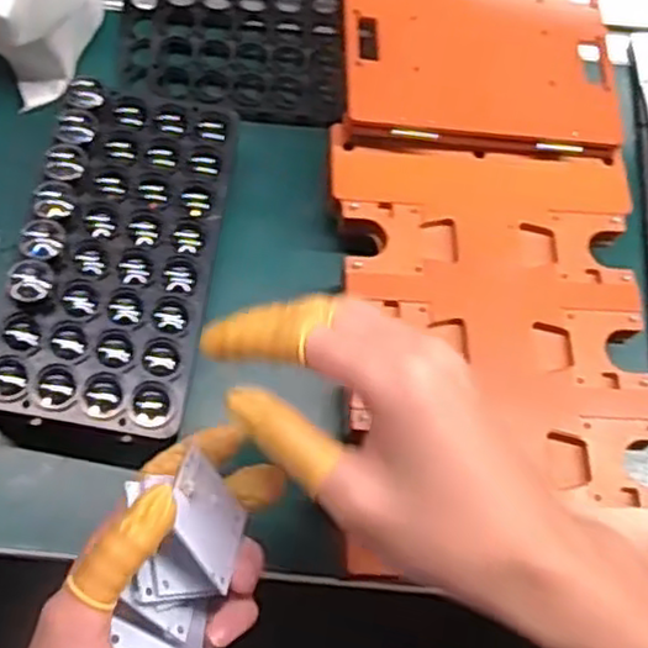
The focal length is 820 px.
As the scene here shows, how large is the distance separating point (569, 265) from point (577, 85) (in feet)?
0.364

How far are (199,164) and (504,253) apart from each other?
0.174 meters

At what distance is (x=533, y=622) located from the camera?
286 mm

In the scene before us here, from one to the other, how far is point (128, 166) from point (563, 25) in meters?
0.271

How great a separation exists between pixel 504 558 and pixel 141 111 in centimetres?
30.8

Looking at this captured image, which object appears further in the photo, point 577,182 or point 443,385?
point 577,182

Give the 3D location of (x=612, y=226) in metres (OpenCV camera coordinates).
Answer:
(0.160, -0.055, 0.482)

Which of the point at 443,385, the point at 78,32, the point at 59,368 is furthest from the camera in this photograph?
the point at 78,32

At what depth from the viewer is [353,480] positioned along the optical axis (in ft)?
0.939

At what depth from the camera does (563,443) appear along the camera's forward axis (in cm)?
42.4

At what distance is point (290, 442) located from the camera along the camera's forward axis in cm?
29.5

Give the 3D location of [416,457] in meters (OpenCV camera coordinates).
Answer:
(0.030, 0.044, 0.279)

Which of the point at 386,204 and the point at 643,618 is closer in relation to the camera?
the point at 643,618

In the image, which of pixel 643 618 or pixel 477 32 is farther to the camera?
pixel 477 32

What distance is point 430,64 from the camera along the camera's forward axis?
1.565 feet

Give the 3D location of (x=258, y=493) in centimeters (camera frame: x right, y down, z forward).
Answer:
(-2.8, 7.2, 34.7)

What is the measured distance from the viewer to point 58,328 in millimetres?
399

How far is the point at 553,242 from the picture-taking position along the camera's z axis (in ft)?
1.539

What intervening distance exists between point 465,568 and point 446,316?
0.586 ft

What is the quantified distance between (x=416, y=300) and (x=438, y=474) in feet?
0.572

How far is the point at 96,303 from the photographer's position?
40.7 centimetres

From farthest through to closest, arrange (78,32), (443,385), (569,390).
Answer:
(78,32), (569,390), (443,385)

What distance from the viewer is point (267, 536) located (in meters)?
0.482
